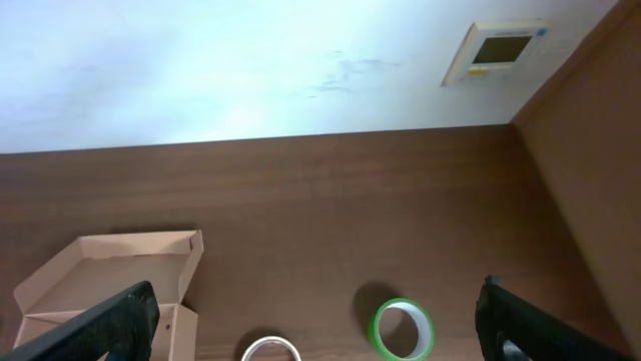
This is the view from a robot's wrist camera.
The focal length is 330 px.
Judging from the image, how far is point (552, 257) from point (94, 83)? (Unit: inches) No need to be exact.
about 34 inches

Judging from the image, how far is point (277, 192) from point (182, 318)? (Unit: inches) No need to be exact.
about 11 inches

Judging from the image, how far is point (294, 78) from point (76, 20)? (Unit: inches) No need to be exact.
about 12 inches

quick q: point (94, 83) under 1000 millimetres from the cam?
yes

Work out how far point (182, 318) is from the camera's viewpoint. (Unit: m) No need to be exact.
about 0.44 metres

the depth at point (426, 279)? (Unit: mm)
about 564 millimetres

